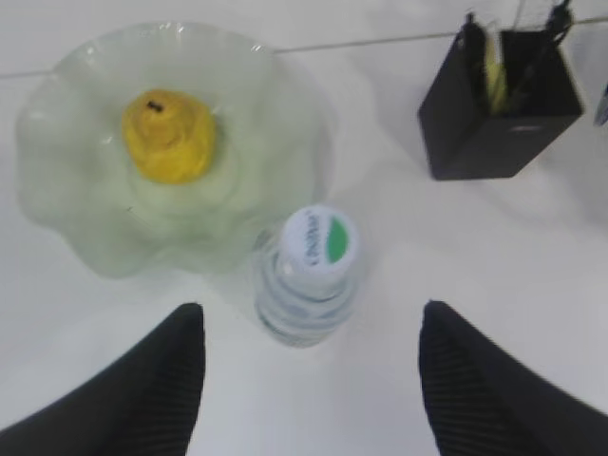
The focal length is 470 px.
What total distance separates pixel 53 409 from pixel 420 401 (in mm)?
308

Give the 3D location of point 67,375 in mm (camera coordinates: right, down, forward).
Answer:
(-163, 112, 325)

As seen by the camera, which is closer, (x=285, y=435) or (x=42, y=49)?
(x=285, y=435)

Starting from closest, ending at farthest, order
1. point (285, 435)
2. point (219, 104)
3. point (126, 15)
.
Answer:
1. point (285, 435)
2. point (219, 104)
3. point (126, 15)

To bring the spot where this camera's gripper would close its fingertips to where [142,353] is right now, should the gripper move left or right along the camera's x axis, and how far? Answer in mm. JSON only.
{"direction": "left", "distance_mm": 34}

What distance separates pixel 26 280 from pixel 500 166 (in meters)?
0.378

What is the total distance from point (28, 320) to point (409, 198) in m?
0.306

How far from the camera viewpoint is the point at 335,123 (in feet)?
1.378

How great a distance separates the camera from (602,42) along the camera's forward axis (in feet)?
1.579

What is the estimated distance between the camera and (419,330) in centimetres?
35.6

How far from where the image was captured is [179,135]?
326 mm

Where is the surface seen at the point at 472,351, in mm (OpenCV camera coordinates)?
(33, 27, 91)

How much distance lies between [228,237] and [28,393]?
170 millimetres

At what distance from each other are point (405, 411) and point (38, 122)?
1.095 ft

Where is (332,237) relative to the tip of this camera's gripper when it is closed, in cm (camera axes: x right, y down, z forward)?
(1.0, -2.2, 7.1)

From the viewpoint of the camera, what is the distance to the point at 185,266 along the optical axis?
1.052ft

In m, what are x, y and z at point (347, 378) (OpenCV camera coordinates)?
(0.031, 0.119, 0.338)

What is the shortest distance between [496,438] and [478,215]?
342 mm

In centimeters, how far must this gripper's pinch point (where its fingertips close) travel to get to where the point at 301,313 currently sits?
11.2

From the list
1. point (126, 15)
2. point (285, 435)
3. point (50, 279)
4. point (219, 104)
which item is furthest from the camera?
point (126, 15)

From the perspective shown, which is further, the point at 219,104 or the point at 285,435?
the point at 219,104

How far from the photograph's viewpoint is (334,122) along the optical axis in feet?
1.380

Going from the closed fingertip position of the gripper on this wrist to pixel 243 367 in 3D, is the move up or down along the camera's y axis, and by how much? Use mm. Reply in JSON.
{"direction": "down", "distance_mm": 78}

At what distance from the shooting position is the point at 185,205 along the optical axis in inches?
14.82

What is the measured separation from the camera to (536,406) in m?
0.073

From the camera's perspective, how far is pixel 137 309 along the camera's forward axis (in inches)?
13.59

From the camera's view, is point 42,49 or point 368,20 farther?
point 368,20
